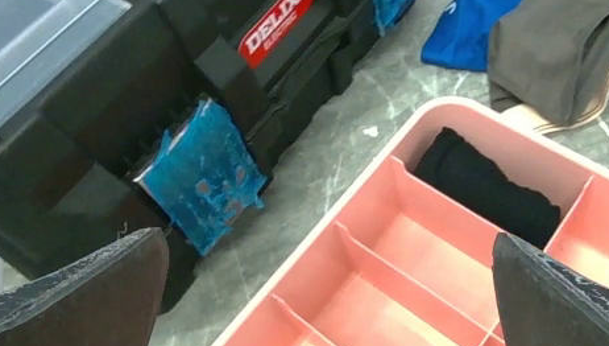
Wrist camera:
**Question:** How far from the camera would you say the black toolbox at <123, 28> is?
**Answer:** Roughly 290 mm from the viewpoint.

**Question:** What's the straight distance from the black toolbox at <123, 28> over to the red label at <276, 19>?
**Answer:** Roughly 109 mm in a straight line.

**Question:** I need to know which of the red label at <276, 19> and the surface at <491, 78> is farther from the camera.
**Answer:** The surface at <491, 78> is further away.

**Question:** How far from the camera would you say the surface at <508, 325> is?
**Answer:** I'd estimate 130 mm.

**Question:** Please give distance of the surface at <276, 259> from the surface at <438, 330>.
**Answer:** My estimate is 133 mm.

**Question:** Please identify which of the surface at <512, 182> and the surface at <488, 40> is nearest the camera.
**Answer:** Going with the surface at <512, 182>.

